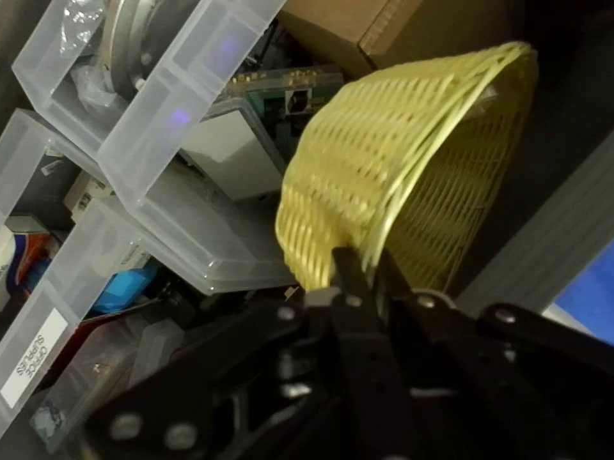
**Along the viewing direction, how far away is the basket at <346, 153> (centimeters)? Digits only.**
18.5

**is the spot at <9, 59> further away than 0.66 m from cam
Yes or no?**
no

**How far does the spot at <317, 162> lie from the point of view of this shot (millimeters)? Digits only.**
203

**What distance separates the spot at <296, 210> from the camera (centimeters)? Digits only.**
21.0

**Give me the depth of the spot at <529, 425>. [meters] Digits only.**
0.078

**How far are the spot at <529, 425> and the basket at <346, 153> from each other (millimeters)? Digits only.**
125

